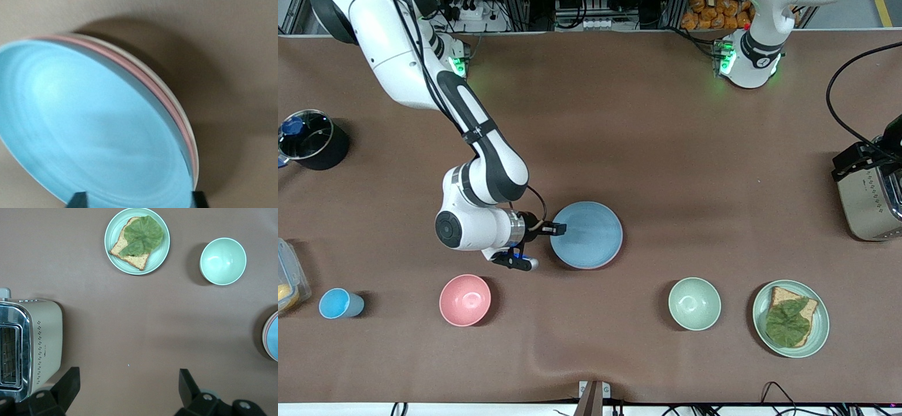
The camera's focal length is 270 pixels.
Find the left/right offset of the beige plate located at 185,121 relative to the tips of the gripper.
Answer:
2.9 centimeters right
For this image, determine the depth of the beige plate located at 185,121.
Answer:
17.7 centimeters
How much should the hand move up or down, in its own frame, to line up with the beige plate located at 185,121?
Answer:
4.7 centimeters up
